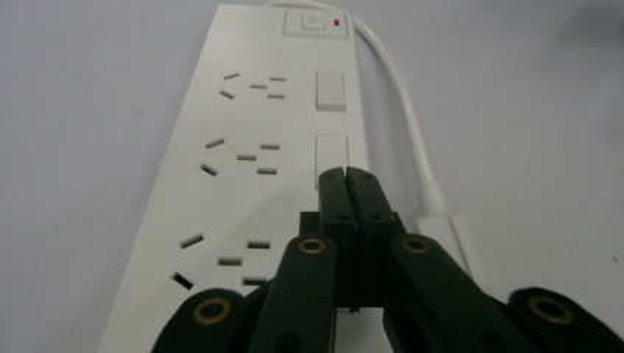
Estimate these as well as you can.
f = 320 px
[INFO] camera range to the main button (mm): 186
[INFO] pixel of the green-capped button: green-capped button not found
